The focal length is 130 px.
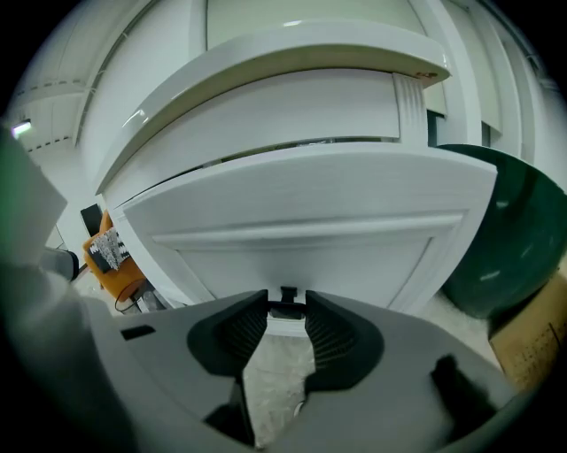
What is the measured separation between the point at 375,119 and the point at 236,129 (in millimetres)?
173

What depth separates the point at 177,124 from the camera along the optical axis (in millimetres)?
145

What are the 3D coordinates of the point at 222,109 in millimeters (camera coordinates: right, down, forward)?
(-84, -155, 134)

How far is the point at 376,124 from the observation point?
119 mm

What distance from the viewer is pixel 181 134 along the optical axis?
0.154 metres

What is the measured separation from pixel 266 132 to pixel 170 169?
0.187m

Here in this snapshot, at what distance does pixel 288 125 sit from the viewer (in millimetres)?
138

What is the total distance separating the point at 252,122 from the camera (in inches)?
5.55

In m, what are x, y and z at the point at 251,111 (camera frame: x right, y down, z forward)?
(-0.044, -0.143, 0.134)

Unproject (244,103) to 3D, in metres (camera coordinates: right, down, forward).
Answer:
(-0.052, -0.153, 0.129)

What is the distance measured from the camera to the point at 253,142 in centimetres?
15.4

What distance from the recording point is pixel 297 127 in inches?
5.46

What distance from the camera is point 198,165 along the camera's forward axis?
178mm

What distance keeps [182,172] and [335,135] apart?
242 mm

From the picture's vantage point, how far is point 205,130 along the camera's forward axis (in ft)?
0.491

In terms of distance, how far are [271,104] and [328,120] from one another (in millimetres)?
70
